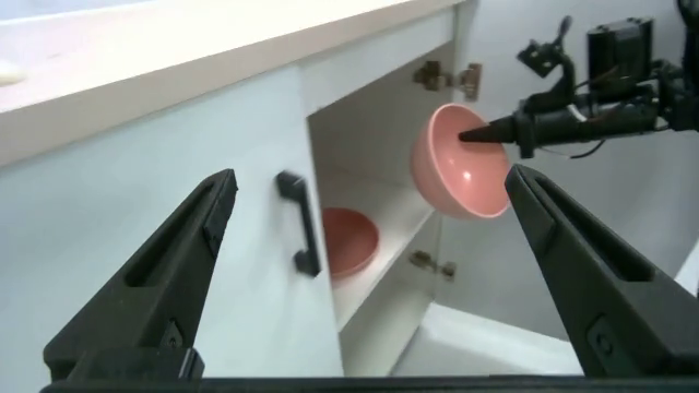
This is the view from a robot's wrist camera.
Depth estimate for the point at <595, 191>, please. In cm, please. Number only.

55.1

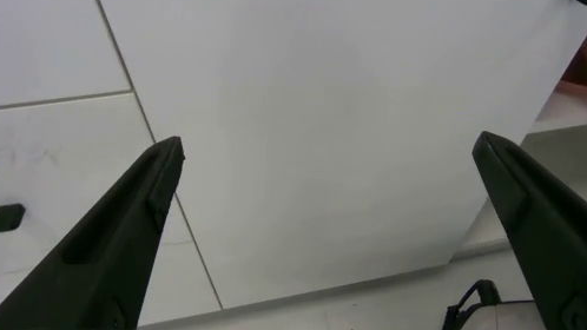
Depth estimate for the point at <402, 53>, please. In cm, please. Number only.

27.3

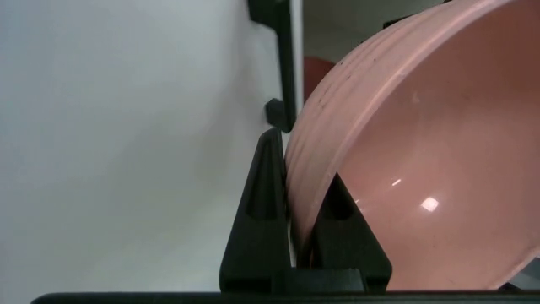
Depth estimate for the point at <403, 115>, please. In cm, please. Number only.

14.2

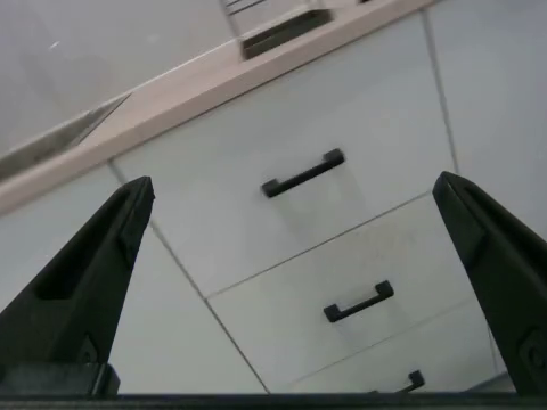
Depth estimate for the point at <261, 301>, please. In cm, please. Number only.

46.8

